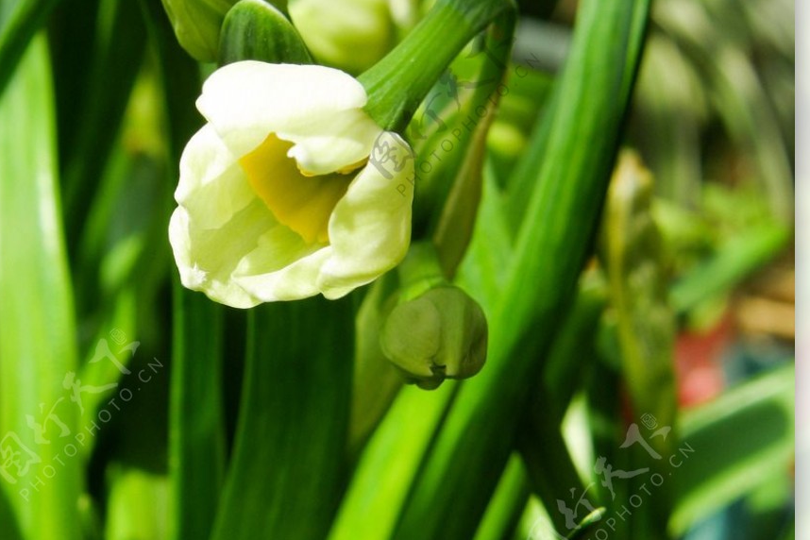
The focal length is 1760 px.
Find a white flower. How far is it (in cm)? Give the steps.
Location: (286, 188)
Endpoints: (284, 65), (286, 298)
Size in pixels = √((286 − 284)² + (298 − 65)²) = 233 px
Real size ≈ 2.8 cm
Depth = focal length × real size / size in pixels = 1760 × 2.8 / 233 = 21.2 cm
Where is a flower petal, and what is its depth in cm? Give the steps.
Location: (291, 112)
Endpoints: (202, 92), (377, 132)
Size in pixels = √((377 − 202)² + (132 − 92)²) = 180 px
Real size ≈ 2.1 cm
Depth = focal length × real size / size in pixels = 1760 × 2.1 / 180 = 20.5 cm
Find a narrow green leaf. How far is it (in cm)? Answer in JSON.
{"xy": [542, 235], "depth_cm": 23.2}
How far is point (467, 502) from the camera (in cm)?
23.7
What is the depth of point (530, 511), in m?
0.24
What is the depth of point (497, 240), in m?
0.23
